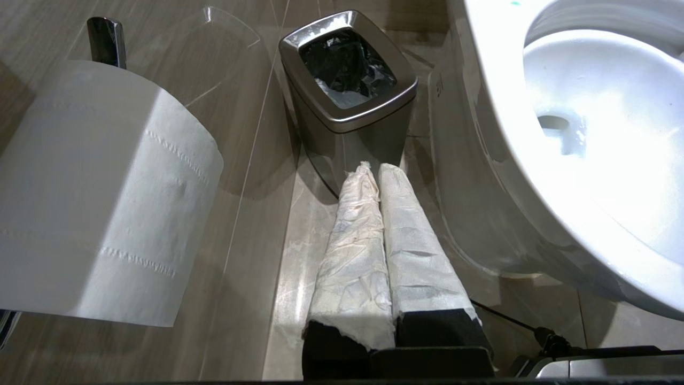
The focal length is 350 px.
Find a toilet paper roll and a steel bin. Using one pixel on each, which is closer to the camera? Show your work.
Toilet paper roll: at (96, 192), depth ≈ 12.7 cm
Steel bin: at (348, 80), depth ≈ 66.1 cm
Compare the depths: 12.7 < 66.1
Closer to the camera: toilet paper roll
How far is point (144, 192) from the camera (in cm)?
14.1
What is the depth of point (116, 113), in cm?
13.8
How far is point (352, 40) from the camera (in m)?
0.62
